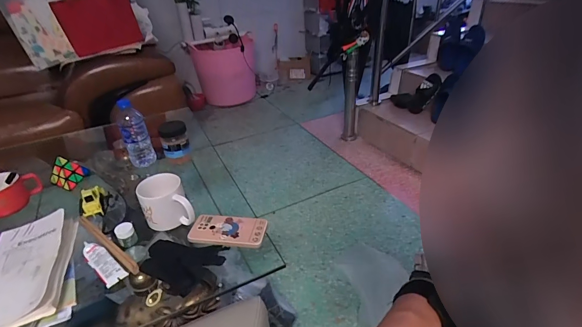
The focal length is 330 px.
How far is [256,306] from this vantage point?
610mm

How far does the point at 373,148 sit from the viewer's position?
1754mm

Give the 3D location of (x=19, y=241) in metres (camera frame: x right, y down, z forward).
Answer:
(-0.540, 0.156, 0.650)

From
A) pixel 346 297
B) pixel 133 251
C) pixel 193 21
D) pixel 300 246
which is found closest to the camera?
pixel 133 251

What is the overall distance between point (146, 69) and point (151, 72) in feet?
0.09

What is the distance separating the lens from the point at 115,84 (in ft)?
4.98

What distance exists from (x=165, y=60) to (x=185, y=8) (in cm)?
106.1

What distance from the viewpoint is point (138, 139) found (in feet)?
2.97

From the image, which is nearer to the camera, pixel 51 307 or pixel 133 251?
pixel 51 307

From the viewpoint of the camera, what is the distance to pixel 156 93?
163.6cm

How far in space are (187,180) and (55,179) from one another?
63.0 centimetres

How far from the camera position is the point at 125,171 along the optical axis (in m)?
1.13

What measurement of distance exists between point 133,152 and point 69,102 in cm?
88.8

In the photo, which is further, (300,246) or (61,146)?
(61,146)

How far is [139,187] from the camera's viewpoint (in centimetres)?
68.0

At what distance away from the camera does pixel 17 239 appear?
2.154ft

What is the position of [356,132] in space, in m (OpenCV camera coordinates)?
(0.385, -0.186, 1.931)

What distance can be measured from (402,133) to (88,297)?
4.656 ft

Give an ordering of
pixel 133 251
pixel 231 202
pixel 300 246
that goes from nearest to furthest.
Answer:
pixel 133 251 → pixel 300 246 → pixel 231 202

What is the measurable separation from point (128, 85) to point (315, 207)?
1.05m

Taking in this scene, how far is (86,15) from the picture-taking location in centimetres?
142.2

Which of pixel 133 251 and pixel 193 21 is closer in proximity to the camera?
pixel 133 251

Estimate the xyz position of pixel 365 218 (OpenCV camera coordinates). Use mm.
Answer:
(301, 225, 1323)
